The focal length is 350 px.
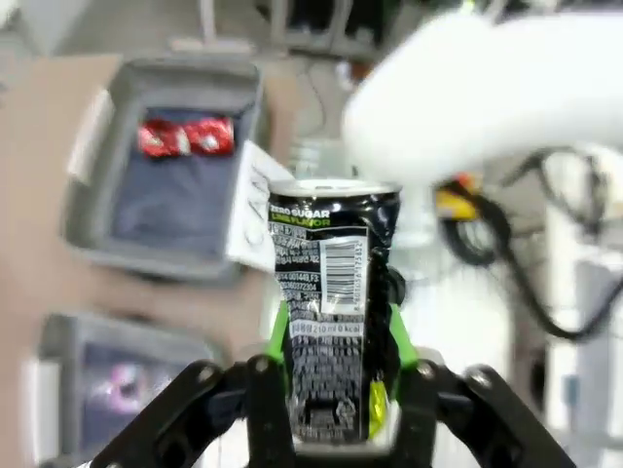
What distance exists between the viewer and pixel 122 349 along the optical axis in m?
0.411

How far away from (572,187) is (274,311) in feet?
2.318

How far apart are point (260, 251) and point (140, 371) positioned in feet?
0.761

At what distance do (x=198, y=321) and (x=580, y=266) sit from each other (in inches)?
28.70

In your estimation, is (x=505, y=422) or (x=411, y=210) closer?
(x=505, y=422)

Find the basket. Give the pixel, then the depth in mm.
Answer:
[97,195], 429 mm

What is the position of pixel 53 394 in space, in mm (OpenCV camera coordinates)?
(-320, 190, 321)

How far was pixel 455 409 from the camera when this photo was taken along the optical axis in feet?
0.321

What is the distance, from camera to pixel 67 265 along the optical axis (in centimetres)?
42.7

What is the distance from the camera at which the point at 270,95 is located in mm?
545

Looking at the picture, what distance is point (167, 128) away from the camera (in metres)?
0.454

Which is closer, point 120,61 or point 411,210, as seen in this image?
point 120,61

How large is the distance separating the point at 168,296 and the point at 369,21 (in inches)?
62.23

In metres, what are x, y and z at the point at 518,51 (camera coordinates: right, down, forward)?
(0.189, -0.172, 0.252)

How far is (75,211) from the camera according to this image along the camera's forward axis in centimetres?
37.5

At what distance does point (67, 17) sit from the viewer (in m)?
1.463

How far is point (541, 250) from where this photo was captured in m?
0.618

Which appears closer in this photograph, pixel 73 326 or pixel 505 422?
pixel 505 422

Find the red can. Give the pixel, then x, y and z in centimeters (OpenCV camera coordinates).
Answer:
[185,136], at (-17.7, -14.3, 45.7)
